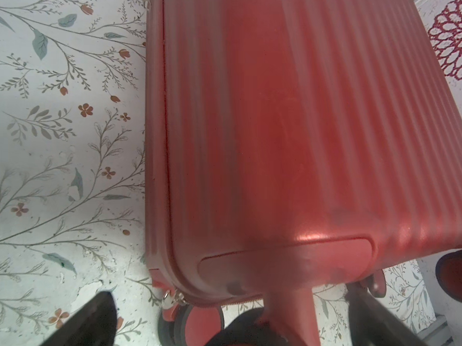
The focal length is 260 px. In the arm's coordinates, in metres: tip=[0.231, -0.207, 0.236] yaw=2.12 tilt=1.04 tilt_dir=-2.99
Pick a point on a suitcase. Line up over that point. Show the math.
Suitcase: at (315, 177)
Spot straight below the gripper: (118, 295)
Error right in the picture ≈ 0.037 m
Error up in the picture ≈ 0.050 m
Picture right, in the arm's axes = (cos(yaw), sin(yaw)) = (cos(2.12), sin(2.12)) = (-0.522, 0.853)
Picture up, in the arm's axes = (-sin(yaw), cos(yaw)) = (-0.853, -0.522)
Move = error right * picture right + error up * picture up = 0.037 * (-0.522, 0.853) + 0.050 * (-0.853, -0.522) = (-0.062, 0.005) m
Goal = tip + move = (0.231, -0.207) + (-0.062, 0.005) = (0.169, -0.202) m
Distance to move = sqrt((-0.062)^2 + 0.005^2) = 0.062 m
Already lined up (within 0.02 m)? 0.062 >= 0.02, so no
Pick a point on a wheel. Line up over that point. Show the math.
Wheel: at (165, 327)
Spot straight below the gripper: (118, 295)
Error right in the picture ≈ 0.049 m
Error up in the picture ≈ -0.029 m
Picture right, in the arm's axes = (cos(yaw), sin(yaw)) = (cos(2.12), sin(2.12)) = (-0.522, 0.853)
Picture up, in the arm's axes = (-sin(yaw), cos(yaw)) = (-0.853, -0.522)
Move = error right * picture right + error up * picture up = 0.049 * (-0.522, 0.853) + (-0.029) * (-0.853, -0.522) = (-0.001, 0.057) m
Goal = tip + move = (0.231, -0.207) + (-0.001, 0.057) = (0.230, -0.150) m
Distance to move = sqrt((-0.001)^2 + 0.057^2) = 0.057 m
Already lined up (within 0.02 m)? 0.057 >= 0.02, so no
